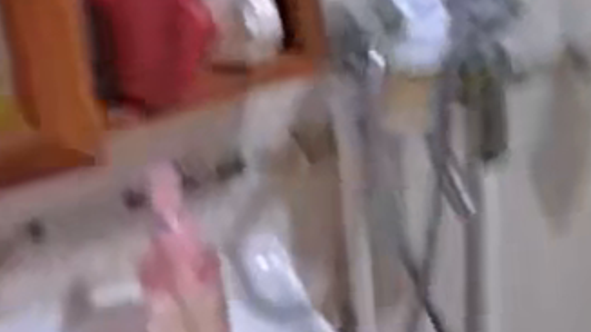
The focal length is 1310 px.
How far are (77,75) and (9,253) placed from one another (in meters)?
0.281

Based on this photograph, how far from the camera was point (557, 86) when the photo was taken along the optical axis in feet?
4.328

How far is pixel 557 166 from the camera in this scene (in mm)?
1376

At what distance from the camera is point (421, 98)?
3.639ft

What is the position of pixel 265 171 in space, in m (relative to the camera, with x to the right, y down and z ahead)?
(-0.027, 0.005, 1.206)

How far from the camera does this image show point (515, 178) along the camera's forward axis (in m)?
1.352

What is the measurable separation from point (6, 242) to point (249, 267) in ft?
0.699

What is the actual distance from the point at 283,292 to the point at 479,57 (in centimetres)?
29.1

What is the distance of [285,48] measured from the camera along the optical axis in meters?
1.020

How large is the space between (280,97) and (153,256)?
21.0 cm

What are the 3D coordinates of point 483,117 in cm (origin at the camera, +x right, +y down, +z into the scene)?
(16.3, -4.3, 112.8)

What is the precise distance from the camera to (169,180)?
40.68 inches

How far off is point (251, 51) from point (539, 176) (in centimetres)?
46.1

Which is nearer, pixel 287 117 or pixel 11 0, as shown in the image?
pixel 11 0

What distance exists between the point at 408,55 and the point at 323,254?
12.07 inches

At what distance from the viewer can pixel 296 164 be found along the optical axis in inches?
49.30

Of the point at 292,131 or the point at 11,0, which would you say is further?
the point at 292,131

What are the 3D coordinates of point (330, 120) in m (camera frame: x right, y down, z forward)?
(0.033, -0.042, 1.216)

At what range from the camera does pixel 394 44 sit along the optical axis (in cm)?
102.0

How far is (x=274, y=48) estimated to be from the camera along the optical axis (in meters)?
1.019
